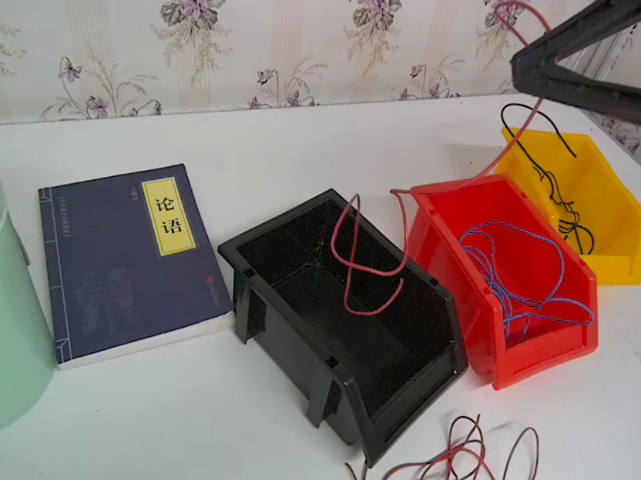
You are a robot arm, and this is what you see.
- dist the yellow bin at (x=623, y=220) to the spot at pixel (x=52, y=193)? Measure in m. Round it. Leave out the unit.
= 0.57
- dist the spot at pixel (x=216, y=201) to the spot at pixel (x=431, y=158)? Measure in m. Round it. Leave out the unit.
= 0.28
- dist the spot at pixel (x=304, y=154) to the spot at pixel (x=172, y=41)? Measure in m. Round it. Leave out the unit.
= 0.19
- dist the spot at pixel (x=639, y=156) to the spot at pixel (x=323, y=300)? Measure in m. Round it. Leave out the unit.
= 0.67
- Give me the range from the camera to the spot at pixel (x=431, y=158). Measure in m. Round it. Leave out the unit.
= 0.66
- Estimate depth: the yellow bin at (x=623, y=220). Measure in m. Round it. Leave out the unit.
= 0.53
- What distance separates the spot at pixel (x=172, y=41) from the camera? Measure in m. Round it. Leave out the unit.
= 0.61
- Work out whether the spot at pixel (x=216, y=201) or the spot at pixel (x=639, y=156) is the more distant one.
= spot at pixel (x=639, y=156)
